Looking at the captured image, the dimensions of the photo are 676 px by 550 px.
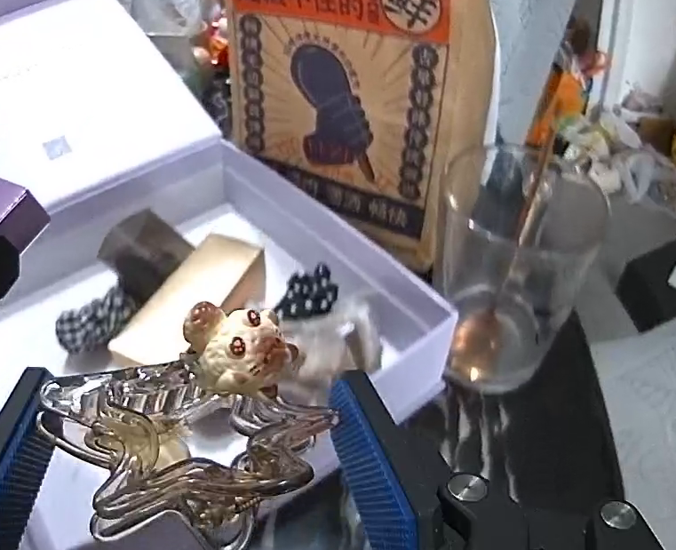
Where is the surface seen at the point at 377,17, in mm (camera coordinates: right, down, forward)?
(26, -134, 269)

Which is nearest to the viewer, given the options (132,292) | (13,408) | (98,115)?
(13,408)

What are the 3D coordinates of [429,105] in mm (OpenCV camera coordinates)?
(53, -90, 287)

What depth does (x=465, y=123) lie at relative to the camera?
29.4cm

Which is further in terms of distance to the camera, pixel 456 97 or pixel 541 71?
pixel 541 71

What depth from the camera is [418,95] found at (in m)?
0.288

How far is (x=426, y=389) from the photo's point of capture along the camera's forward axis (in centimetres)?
28.6

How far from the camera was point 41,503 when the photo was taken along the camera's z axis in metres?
0.228

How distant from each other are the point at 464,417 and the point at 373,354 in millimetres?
83

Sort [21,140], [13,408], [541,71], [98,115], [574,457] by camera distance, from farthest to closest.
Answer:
[541,71] → [98,115] → [21,140] → [574,457] → [13,408]

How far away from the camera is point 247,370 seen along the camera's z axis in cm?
10.2

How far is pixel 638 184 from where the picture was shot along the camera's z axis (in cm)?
165.1

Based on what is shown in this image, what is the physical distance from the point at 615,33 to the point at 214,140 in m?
1.822

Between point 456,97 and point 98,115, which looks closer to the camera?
point 456,97

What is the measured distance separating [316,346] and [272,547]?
4.05 inches

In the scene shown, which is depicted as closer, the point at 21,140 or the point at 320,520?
the point at 320,520

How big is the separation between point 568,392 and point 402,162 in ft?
0.544

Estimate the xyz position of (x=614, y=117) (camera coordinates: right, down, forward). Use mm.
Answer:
(1049, -532, 1778)

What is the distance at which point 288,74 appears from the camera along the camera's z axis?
32.1 centimetres

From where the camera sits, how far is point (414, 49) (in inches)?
10.70

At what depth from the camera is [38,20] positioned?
377 mm

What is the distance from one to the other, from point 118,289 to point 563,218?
0.832 ft

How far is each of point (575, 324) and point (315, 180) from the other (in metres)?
0.196
